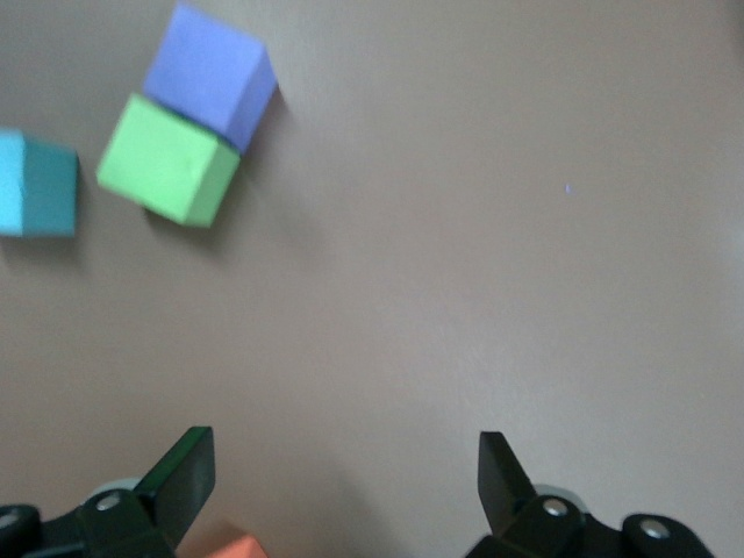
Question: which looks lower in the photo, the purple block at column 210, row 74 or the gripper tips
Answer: the gripper tips

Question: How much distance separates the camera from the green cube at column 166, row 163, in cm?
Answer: 28.9

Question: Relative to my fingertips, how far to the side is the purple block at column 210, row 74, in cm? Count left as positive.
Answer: 9.6

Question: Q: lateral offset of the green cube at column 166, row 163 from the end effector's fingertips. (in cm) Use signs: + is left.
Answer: 12.5

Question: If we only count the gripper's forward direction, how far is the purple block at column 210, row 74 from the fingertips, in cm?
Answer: 14.0

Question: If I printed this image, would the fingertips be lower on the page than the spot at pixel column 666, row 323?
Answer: yes

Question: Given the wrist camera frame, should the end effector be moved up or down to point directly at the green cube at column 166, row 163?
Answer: up

